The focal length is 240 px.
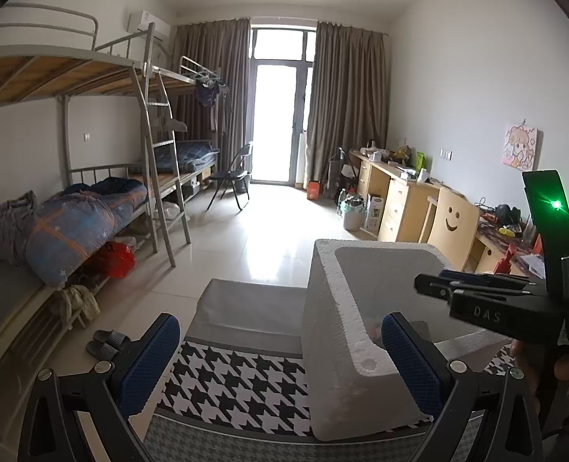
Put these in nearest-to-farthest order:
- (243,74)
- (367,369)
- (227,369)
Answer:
(367,369)
(227,369)
(243,74)

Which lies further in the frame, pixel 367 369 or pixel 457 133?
pixel 457 133

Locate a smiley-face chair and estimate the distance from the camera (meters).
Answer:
(453,221), 1.024 meters

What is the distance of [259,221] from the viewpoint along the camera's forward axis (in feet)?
8.391

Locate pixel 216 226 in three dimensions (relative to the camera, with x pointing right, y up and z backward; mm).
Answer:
(-670, 48, -2359)

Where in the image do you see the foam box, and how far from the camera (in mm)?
(334, 324), 183 mm

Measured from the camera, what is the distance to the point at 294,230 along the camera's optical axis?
245.0cm

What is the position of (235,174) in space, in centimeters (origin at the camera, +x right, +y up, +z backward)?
(-58.0, 67.4, -283.6)

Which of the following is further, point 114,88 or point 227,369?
point 114,88

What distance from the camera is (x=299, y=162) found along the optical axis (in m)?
3.694

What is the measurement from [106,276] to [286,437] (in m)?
1.631

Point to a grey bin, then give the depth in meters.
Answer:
(353, 216), 2.486 meters

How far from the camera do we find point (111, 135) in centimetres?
214.3

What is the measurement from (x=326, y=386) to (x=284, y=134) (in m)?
3.736

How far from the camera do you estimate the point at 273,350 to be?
0.314 m

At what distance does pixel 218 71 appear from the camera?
9.510 ft

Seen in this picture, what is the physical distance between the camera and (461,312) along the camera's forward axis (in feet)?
0.381

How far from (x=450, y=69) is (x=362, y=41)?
5.938 feet

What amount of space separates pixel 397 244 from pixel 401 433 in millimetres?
241

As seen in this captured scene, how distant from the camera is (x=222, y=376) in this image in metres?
0.264

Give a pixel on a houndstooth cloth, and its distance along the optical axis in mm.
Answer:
[238,384], 258 mm
